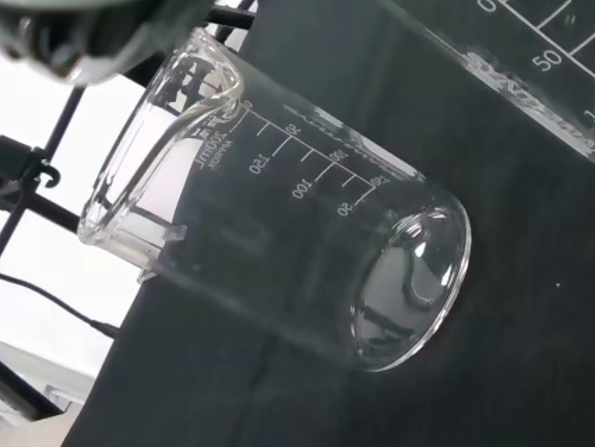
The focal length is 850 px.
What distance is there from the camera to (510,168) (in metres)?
0.259

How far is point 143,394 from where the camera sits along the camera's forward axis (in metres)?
0.459

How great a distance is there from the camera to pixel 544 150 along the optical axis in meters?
0.248

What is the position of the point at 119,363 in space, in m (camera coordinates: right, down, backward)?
(-0.107, 0.085, -0.526)

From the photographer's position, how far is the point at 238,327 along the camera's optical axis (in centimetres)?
39.0

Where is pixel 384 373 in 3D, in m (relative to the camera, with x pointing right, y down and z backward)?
(0.027, 0.047, -0.265)

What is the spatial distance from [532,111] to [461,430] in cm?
8.7

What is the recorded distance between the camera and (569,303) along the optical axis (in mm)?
208

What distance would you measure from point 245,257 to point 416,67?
146 mm

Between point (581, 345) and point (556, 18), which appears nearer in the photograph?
point (556, 18)

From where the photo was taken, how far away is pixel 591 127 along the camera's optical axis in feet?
0.582

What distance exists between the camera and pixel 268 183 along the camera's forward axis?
24.7 centimetres

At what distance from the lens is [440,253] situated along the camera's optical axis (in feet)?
0.861

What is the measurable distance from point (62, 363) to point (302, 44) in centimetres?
221.2

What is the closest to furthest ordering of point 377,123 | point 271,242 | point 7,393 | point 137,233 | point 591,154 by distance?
point 591,154
point 137,233
point 271,242
point 377,123
point 7,393

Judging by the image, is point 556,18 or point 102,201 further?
point 102,201

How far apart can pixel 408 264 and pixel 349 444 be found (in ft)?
0.194

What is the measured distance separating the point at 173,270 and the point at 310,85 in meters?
0.252

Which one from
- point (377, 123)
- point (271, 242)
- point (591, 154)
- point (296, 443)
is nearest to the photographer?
point (591, 154)

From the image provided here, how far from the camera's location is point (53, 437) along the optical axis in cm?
58.9

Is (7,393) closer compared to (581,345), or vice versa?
(581,345)

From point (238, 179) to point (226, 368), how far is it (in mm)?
159

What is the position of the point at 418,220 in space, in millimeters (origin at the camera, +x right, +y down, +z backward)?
(39, -1, -273)
